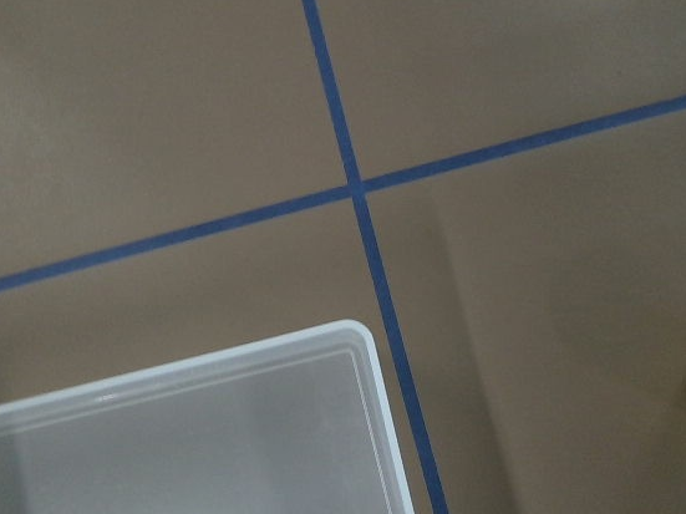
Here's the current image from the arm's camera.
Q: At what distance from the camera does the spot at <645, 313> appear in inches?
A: Roughly 15.9 inches from the viewpoint.
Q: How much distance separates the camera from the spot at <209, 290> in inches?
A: 16.5 inches, roughly.
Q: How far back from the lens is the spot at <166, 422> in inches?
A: Roughly 16.0 inches from the viewpoint.
